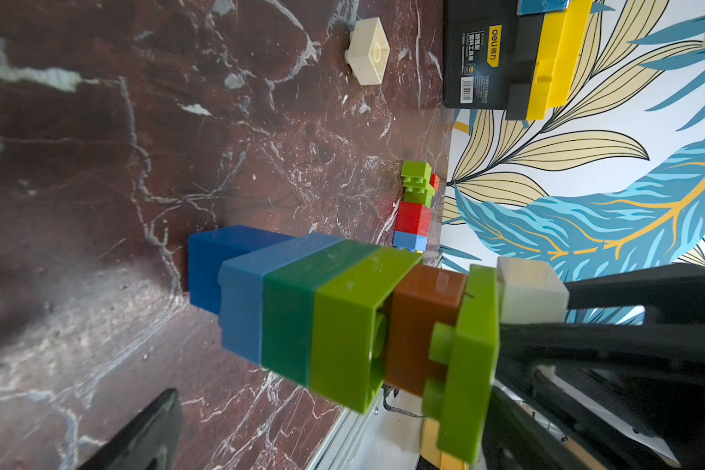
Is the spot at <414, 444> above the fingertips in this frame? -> No.
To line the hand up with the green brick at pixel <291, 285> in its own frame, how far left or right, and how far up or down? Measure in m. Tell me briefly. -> It's 0.012m to the left and 0.028m up.
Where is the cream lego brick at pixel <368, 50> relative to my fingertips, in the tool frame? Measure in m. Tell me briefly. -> Move 0.029m to the right, 0.092m up and 0.198m forward.
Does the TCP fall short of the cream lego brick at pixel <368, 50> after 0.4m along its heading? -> no
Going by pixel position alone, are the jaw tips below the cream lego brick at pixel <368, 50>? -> Yes.
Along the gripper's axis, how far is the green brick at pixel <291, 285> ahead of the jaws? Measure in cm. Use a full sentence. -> For the fingertips to be even with the green brick at pixel <291, 285>, the arm must advance 1.6cm.
